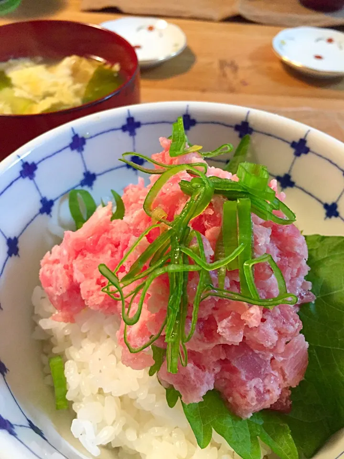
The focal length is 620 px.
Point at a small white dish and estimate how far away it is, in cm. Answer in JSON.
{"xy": [150, 38], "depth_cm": 58.1}
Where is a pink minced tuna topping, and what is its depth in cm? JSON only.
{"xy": [221, 325], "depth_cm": 23.6}
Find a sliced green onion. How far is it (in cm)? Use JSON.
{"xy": [244, 239], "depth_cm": 23.8}
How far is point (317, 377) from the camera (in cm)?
27.0
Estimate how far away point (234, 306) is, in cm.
24.0
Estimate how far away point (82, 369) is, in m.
0.291
